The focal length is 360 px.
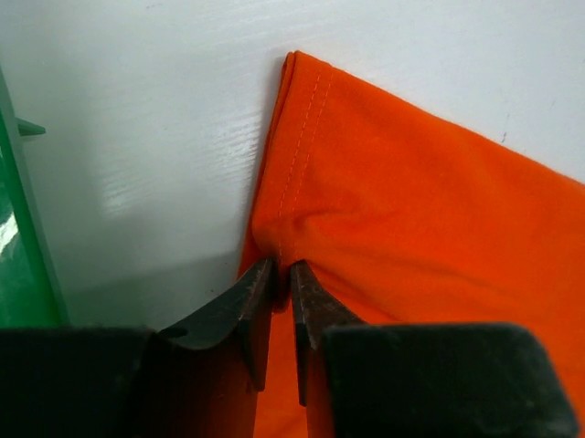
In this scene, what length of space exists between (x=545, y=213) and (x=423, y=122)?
0.336 feet

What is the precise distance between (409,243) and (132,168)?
0.423ft

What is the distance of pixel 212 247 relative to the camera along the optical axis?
15.2 cm

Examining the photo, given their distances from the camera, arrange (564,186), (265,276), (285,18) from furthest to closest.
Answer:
(564,186)
(285,18)
(265,276)

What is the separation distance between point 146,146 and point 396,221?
0.116 metres

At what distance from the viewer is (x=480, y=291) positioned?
0.650 feet

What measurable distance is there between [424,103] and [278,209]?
0.093m

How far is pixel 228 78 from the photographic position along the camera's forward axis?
0.467ft

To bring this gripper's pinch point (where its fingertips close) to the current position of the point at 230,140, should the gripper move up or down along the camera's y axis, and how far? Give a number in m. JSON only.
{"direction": "up", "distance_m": 0.051}

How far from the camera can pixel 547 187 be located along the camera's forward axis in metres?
0.205

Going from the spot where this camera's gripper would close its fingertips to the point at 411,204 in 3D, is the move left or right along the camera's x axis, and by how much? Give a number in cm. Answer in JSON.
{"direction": "right", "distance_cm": 6.3}

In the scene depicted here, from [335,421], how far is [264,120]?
0.446 ft

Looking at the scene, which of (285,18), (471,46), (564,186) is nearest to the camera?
(285,18)

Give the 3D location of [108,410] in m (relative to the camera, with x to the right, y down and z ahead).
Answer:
(-0.016, 0.016, 0.030)

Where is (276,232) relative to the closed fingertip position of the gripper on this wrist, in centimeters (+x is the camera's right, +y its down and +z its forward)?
(-0.2, -1.3, 0.2)

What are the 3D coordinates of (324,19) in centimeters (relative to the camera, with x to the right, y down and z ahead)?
(1.2, -8.7, 15.0)

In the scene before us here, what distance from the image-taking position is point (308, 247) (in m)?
0.156

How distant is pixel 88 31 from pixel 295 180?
3.58 inches

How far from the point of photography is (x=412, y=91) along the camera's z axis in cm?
17.4

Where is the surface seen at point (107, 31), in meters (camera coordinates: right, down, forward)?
(-0.065, -0.067, 0.123)

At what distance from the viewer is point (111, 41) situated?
0.124 m

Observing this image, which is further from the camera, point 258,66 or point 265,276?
point 258,66

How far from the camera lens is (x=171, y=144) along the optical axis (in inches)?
5.44

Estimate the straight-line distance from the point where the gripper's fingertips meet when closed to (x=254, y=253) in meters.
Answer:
0.013

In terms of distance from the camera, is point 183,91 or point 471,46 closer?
point 183,91

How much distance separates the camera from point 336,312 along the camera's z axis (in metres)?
0.086
